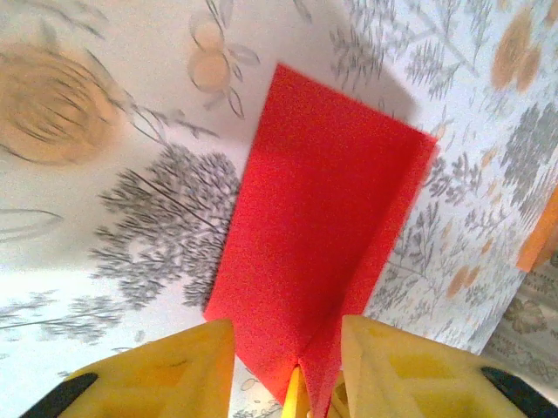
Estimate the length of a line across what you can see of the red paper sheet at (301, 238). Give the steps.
Physical span ≈ 13.5 cm
Edges: (248, 367), (358, 102)
Span in pixels = √((358 - 248)² + (367 - 102)²) = 287 px
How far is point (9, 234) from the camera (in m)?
0.085
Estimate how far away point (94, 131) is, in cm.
8.8
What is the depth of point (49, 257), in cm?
9.3
